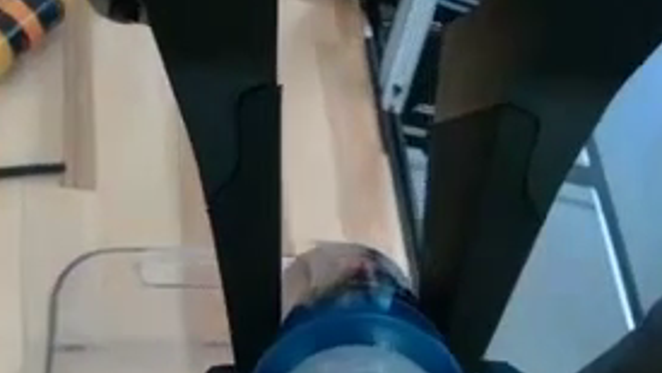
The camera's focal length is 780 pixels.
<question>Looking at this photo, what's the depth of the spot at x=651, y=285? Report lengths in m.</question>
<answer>2.198 metres</answer>
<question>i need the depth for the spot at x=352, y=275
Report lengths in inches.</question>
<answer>4.8 inches</answer>
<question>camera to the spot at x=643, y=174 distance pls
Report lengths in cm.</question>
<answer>242.2 centimetres</answer>
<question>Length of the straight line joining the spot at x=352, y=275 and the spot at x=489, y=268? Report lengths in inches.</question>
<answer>0.8 inches</answer>
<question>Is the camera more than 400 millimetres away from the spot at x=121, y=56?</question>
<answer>yes</answer>
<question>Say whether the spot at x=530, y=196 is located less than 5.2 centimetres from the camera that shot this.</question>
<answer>no</answer>
